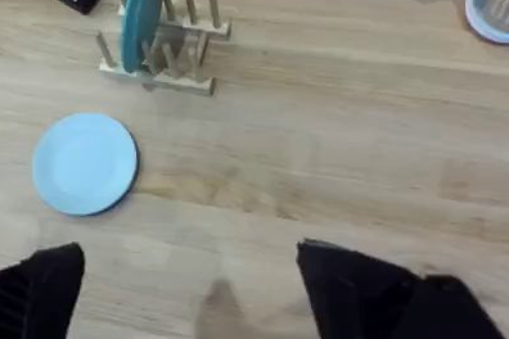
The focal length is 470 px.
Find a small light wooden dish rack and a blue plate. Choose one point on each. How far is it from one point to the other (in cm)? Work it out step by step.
Small light wooden dish rack: pixel (166, 72), depth ~ 50.3 cm
Blue plate: pixel (86, 149), depth ~ 50.7 cm
Offset across the image ~ 11.9 cm
Depth offset = 50.7 - 50.3 = 0.4 cm
Straight-line distance = sqrt(offset across the image**2 + depth offset**2) = sqrt(11.9**2 + 0.4**2) = 11.9 cm
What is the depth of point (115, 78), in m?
0.526
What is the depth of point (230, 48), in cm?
51.5
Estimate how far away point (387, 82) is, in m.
0.481
